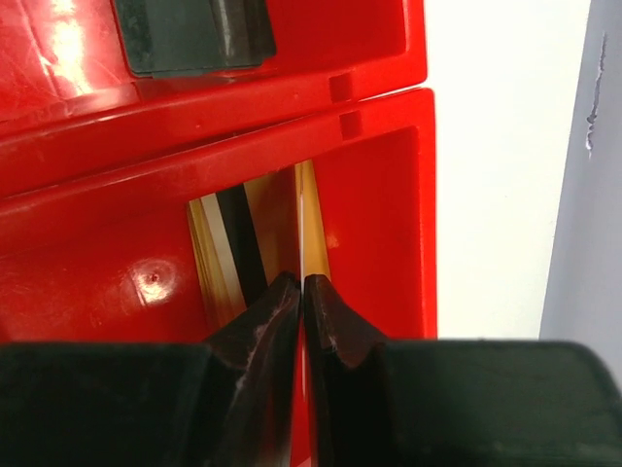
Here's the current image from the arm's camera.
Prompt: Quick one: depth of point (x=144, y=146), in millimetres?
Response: 80mm

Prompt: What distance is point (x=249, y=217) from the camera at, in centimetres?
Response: 16.7cm

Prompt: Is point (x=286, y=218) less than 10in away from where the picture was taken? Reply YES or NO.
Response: YES

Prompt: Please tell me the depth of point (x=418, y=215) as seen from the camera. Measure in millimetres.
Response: 138mm

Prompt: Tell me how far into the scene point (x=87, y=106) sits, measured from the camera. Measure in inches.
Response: 5.1in

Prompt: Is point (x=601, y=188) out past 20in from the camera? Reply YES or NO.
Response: NO

